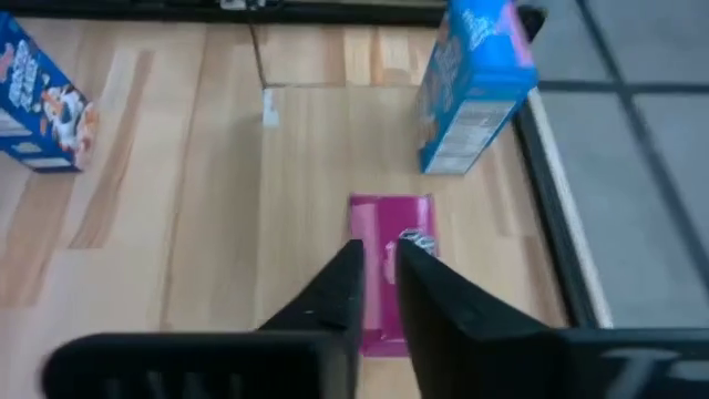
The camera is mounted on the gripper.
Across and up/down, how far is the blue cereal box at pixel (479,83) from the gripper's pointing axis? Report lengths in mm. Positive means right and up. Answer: (65, 44)
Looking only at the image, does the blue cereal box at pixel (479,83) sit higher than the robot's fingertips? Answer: yes
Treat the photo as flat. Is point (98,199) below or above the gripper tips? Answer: above
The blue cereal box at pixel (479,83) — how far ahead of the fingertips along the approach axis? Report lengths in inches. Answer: 5.2
